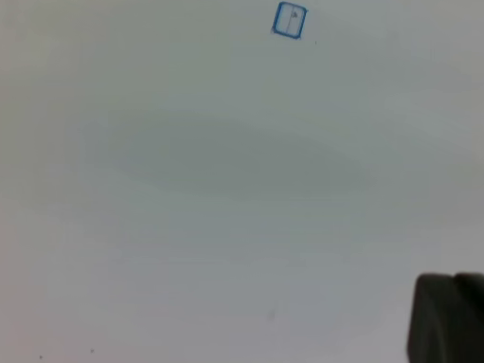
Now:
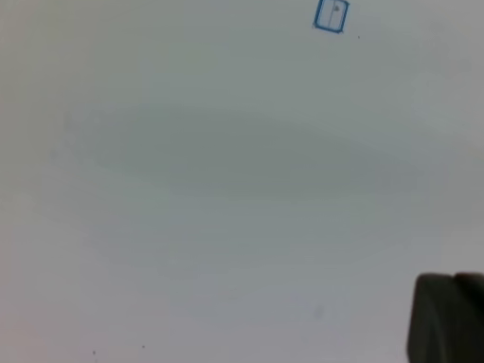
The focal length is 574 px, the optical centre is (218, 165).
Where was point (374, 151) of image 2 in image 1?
[331, 156]
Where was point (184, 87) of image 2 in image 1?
[142, 90]
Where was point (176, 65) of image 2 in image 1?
[134, 68]
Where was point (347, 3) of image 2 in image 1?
[305, 9]
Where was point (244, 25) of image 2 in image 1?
[204, 28]
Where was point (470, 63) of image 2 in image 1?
[424, 70]
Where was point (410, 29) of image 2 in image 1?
[367, 37]
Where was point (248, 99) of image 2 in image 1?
[207, 102]
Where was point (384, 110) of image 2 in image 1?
[341, 115]
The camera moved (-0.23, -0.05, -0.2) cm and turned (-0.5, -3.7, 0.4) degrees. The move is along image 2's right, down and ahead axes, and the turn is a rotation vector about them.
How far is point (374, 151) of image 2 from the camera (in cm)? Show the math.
Same point in image 1: (331, 156)
Lens distortion: small
Without the rotation = (331, 156) rotated by (0.5, 3.7, -0.4) degrees = (370, 150)
Shift in x = 370 − 374 = -4 px, too small to triangulate
Depth by eye ≈ 28.6 cm
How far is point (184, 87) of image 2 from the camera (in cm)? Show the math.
Same point in image 1: (142, 90)
Lens distortion: small
Without the rotation = (142, 90) rotated by (0.5, 3.7, -0.4) degrees = (179, 86)
Shift in x = 179 − 184 = -5 px, too small to triangulate
Depth by eye ≈ 29.3 cm
